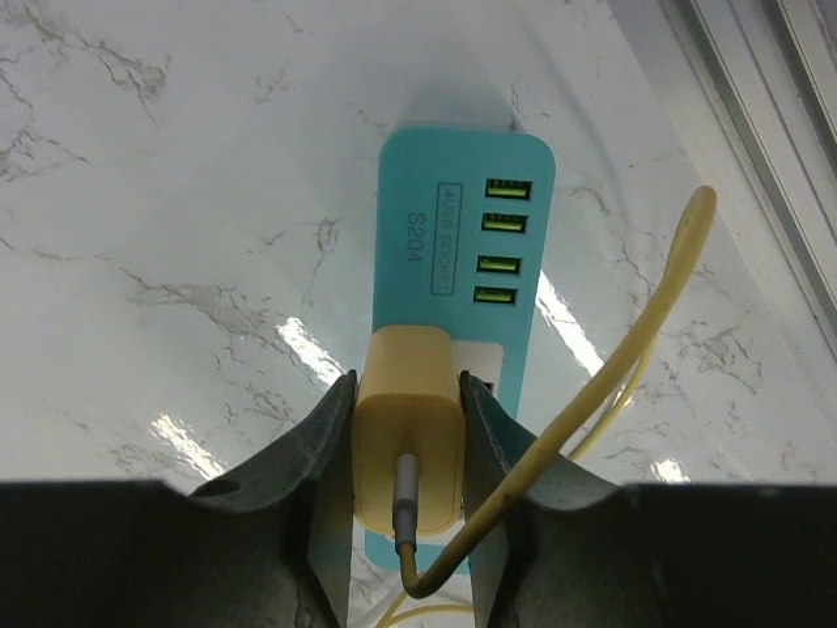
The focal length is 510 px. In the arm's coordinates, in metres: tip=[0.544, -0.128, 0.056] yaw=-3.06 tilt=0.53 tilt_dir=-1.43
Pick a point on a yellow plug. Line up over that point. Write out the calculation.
Yellow plug: pixel (408, 411)
Going straight down, the gripper lands at: (409, 386)
Offset right in the picture: about 0.002 m
Offset up in the picture: about 0.009 m, after correcting for the viewing angle (in raw pixels, the point is below the landing spot)
Picture right, in the arm's axes = (cos(yaw), sin(yaw)) = (cos(-3.06), sin(-3.06)) = (-0.997, -0.082)
Picture up, in the arm's axes = (-sin(yaw), cos(yaw)) = (0.082, -0.997)
Move = offset right * picture right + offset up * picture up = 0.002 * (-0.997, -0.082) + 0.009 * (0.082, -0.997) = (-0.001, -0.009) m
Goal = tip + move = (0.544, -0.128) + (-0.001, -0.009) = (0.543, -0.137) m
Distance to move = sqrt((-0.001)^2 + (-0.009)^2) = 0.009 m
Lined up already (within 0.02 m)? 0.009 < 0.02, so yes
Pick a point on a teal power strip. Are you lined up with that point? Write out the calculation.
Teal power strip: pixel (463, 192)
Going straight down, the gripper lands at: (409, 386)
Offset right in the picture: about 0.015 m
Offset up in the picture: about 0.054 m
Picture right, in the arm's axes = (cos(yaw), sin(yaw)) = (cos(-3.06), sin(-3.06)) = (-0.997, -0.082)
Picture up, in the arm's axes = (-sin(yaw), cos(yaw)) = (0.082, -0.997)
Move = offset right * picture right + offset up * picture up = 0.015 * (-0.997, -0.082) + 0.054 * (0.082, -0.997) = (-0.011, -0.055) m
Goal = tip + move = (0.544, -0.128) + (-0.011, -0.055) = (0.533, -0.183) m
Distance to move = sqrt((-0.011)^2 + (-0.055)^2) = 0.056 m
Lined up (within 0.02 m)? 0.056 >= 0.02, so no
